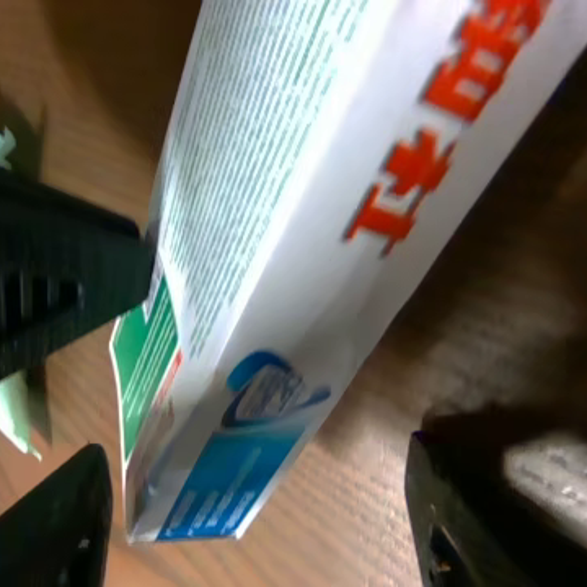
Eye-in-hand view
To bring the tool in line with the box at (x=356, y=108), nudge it right.
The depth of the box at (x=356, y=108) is 2 inches.
